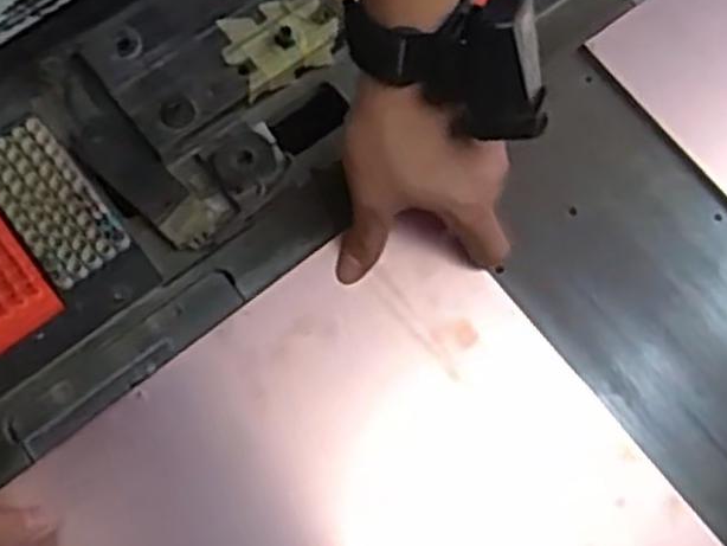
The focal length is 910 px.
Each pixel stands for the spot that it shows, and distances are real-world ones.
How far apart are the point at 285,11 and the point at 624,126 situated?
0.23 m

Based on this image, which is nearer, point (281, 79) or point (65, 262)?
point (65, 262)

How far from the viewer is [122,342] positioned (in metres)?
0.53

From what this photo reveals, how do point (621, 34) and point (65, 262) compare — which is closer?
point (65, 262)

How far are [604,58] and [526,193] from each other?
0.351 feet

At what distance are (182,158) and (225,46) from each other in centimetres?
7.9

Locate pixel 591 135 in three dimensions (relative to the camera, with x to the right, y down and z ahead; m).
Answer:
(0.145, -0.088, 0.584)

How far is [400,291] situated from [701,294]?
18.6 centimetres

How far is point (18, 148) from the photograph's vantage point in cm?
54.5

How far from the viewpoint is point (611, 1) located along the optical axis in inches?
24.25

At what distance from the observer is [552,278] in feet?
1.82

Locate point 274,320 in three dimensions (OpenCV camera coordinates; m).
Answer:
(-0.051, 0.027, 0.519)

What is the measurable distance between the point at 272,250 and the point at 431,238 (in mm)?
96

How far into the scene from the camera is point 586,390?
528 millimetres

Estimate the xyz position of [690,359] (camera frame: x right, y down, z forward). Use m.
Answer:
(0.194, 0.051, 0.547)

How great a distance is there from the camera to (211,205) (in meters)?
0.57

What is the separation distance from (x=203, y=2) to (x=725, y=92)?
34.5 centimetres

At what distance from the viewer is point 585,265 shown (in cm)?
56.0

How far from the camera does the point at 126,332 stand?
1.738 ft

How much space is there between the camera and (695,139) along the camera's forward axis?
0.58 m
